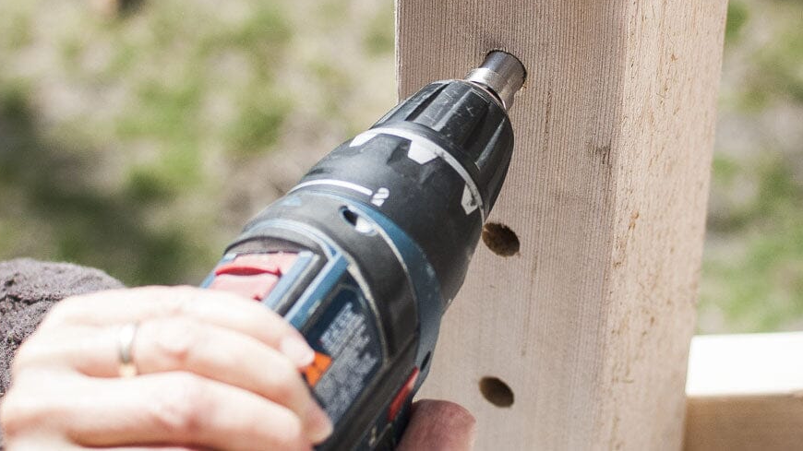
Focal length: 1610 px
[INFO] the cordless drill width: 7 centimetres
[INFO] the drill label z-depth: 53 centimetres
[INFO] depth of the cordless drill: 56 centimetres
